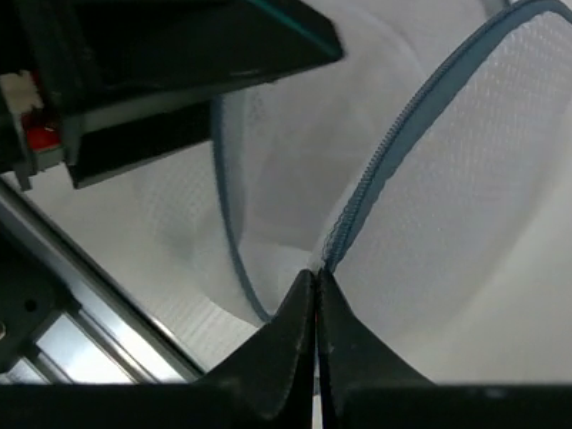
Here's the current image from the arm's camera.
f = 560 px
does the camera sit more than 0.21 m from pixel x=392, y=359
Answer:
No
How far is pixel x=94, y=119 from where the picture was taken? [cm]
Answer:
12.6 cm
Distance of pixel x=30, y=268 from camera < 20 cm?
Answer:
No
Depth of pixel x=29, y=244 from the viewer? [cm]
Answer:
30.0 cm
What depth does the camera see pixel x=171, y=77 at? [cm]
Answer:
13.2 cm
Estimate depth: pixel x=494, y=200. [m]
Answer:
0.271 m
